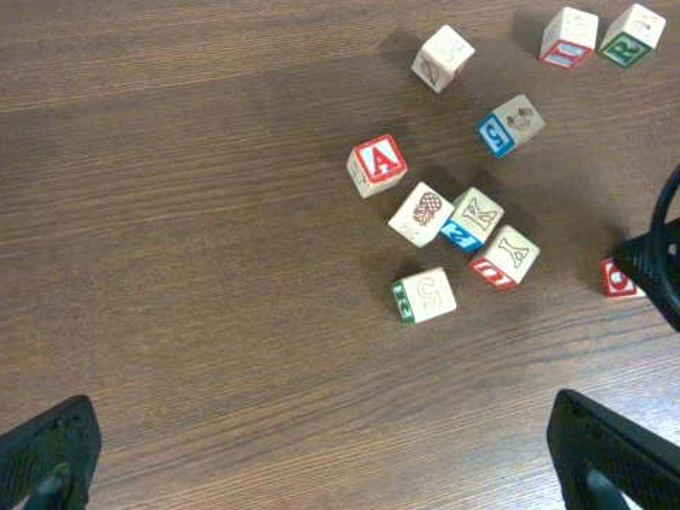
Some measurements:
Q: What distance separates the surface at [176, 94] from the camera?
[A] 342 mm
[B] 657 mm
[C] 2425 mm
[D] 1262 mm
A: [A]
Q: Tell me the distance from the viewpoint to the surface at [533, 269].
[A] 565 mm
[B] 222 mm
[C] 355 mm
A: [C]
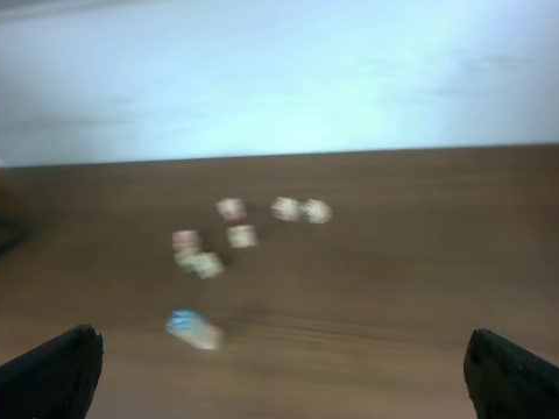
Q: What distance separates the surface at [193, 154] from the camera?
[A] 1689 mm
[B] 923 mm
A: [B]
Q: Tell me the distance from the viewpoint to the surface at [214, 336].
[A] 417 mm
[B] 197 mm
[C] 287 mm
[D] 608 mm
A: [D]
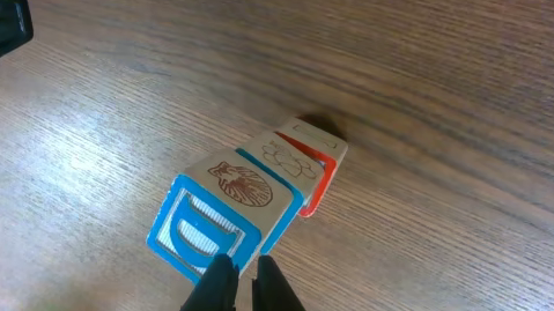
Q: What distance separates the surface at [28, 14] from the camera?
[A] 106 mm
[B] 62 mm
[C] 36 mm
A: [A]
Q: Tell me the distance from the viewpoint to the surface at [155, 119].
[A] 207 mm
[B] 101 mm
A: [A]
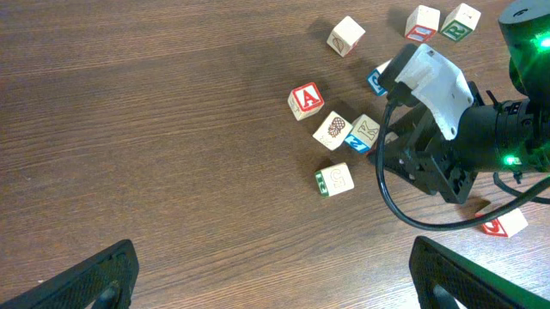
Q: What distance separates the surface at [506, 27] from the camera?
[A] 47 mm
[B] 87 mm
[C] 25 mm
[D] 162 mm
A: [D]
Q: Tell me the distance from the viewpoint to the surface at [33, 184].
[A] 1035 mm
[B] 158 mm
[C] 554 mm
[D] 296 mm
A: [D]
